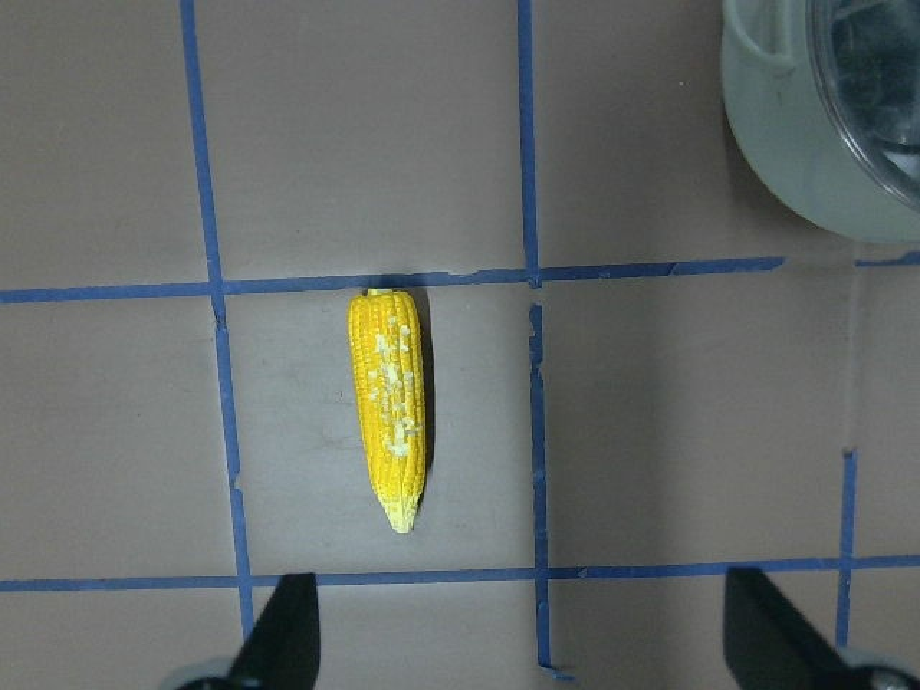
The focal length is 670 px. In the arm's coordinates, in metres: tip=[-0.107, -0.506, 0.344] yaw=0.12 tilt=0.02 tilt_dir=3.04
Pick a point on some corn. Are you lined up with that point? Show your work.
Corn: pixel (384, 338)
Spot straight below the gripper: (492, 373)
Error right in the picture ≈ -0.074 m
Error up in the picture ≈ 0.033 m
Picture right, in the arm's axes = (cos(yaw), sin(yaw)) = (cos(0.12), sin(0.12)) = (0.993, 0.120)
Picture up, in the arm's axes = (-sin(yaw), cos(yaw)) = (-0.120, 0.993)
Move = error right * picture right + error up * picture up = -0.074 * (0.993, 0.120) + 0.033 * (-0.120, 0.993) = (-0.077, 0.024) m
New position = tip + move = (-0.107, -0.506) + (-0.077, 0.024) = (-0.184, -0.482) m
Length of the move = sqrt((-0.077)^2 + 0.024^2) = 0.081 m
Lined up (within 0.02 m)? 0.081 >= 0.02, so no
